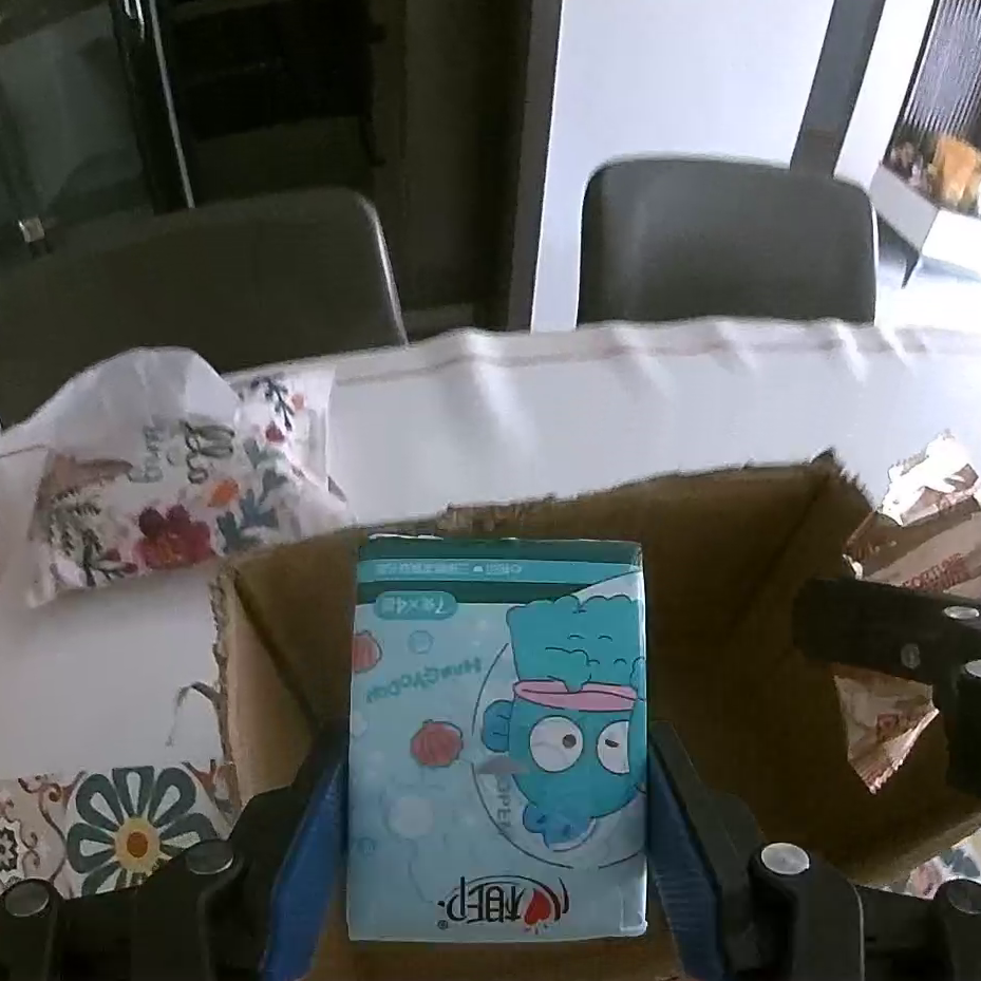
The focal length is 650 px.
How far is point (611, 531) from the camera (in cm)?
22.7
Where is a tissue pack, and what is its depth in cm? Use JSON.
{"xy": [500, 722], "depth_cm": 10.2}
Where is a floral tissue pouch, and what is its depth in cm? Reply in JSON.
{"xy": [218, 466], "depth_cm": 32.9}
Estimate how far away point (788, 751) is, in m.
0.292
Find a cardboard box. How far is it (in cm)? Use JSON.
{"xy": [734, 542], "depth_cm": 25.3}
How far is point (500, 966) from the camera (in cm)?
24.3
